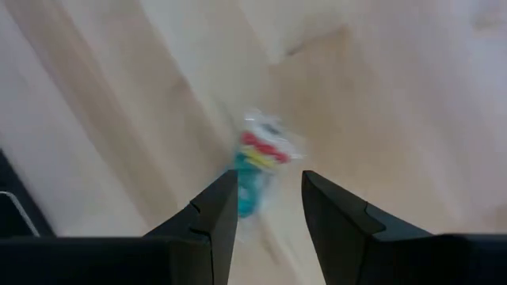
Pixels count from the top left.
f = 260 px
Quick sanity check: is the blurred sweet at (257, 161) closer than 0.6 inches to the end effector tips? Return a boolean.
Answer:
False
